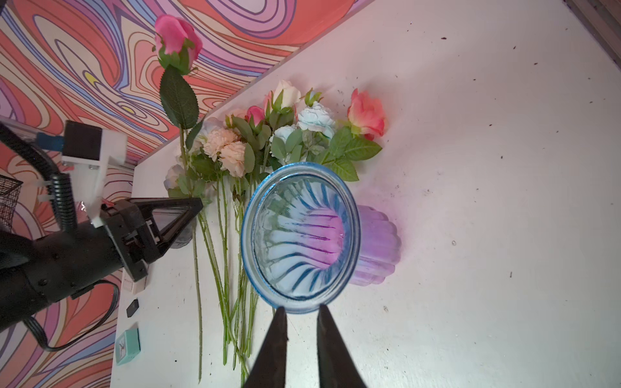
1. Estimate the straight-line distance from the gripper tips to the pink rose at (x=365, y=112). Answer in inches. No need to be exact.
12 inches
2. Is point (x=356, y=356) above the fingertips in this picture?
no
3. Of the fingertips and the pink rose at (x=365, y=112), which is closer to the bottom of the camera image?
the fingertips
